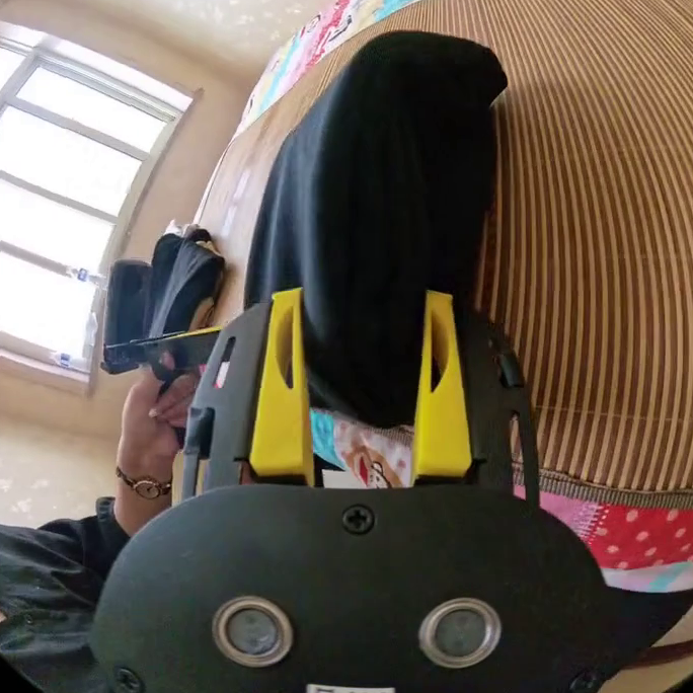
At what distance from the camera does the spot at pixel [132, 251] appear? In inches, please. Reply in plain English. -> The spot at pixel [132, 251] has a depth from the camera of 48.3 in.
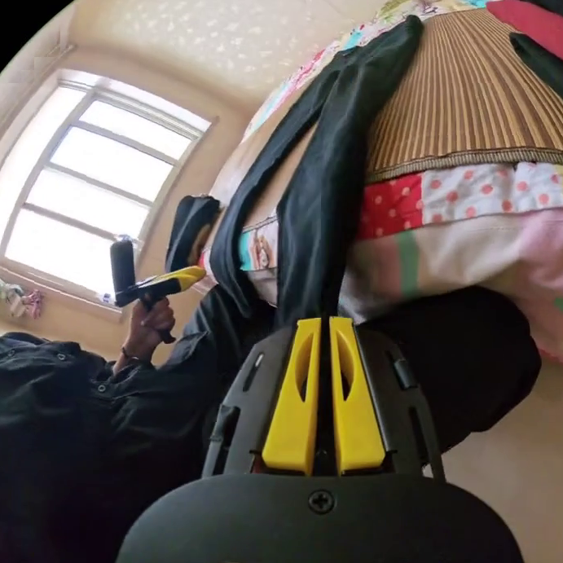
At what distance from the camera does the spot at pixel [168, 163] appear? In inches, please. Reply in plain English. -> The spot at pixel [168, 163] has a depth from the camera of 73.1 in.
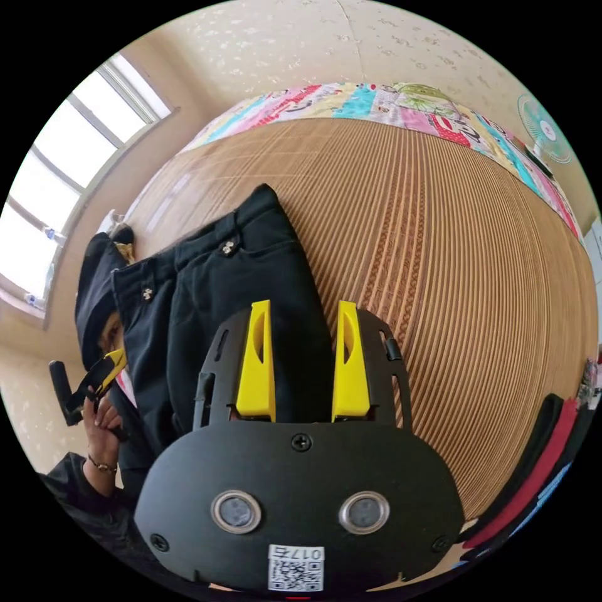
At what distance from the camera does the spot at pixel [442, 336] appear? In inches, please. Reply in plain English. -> The spot at pixel [442, 336] has a depth from the camera of 5.5 in.
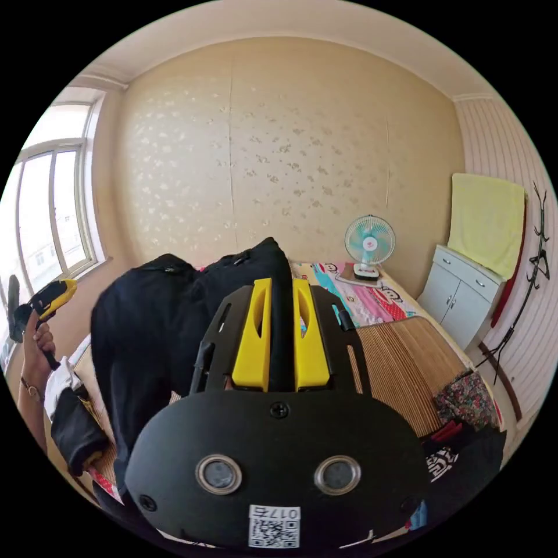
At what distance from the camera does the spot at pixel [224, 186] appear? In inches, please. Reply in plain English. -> The spot at pixel [224, 186] has a depth from the camera of 43.1 in.
